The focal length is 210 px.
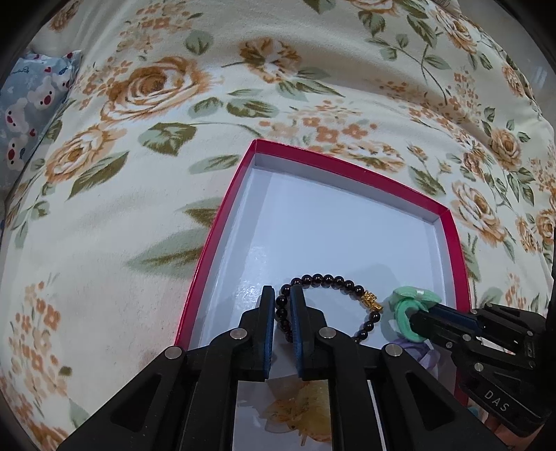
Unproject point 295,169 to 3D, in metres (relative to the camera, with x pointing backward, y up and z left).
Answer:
(-0.178, 0.059, -0.012)

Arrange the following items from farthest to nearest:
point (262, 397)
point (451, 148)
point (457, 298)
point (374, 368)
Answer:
point (451, 148) → point (457, 298) → point (262, 397) → point (374, 368)

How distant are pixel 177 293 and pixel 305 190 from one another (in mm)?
126

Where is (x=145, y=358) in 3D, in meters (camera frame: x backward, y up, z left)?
(-0.103, -0.080, 0.090)

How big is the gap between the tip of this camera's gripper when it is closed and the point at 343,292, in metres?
0.045

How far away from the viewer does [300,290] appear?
0.372 feet

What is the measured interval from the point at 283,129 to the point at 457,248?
23.2 cm

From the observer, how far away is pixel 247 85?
0.253 metres

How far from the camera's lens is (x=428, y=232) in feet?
0.607

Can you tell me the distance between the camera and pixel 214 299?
123 millimetres

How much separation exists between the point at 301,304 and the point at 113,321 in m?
0.137

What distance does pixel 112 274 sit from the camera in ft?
0.421

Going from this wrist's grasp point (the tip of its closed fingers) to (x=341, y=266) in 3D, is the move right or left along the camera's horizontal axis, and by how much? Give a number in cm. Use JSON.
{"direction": "right", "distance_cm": 4.4}

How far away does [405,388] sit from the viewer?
0.046 metres

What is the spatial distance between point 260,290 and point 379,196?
13.8cm

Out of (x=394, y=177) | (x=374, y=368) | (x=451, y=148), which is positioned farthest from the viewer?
(x=451, y=148)

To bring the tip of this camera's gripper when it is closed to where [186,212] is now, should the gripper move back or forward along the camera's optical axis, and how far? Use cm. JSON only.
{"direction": "forward", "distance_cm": 2.3}

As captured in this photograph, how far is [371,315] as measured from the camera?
0.434 ft

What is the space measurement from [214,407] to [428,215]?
0.238 metres

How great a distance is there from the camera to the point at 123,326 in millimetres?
111

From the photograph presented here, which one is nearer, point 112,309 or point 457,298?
point 112,309

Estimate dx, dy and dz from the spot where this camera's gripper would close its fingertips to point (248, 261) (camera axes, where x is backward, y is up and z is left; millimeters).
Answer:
(-9, 19, 21)

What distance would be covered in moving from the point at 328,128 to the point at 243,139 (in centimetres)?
11.0

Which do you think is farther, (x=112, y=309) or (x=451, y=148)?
(x=451, y=148)

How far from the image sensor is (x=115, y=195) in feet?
0.537

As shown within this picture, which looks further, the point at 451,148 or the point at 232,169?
the point at 451,148

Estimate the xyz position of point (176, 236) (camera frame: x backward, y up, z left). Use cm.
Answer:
(-14.2, 0.1, 7.6)
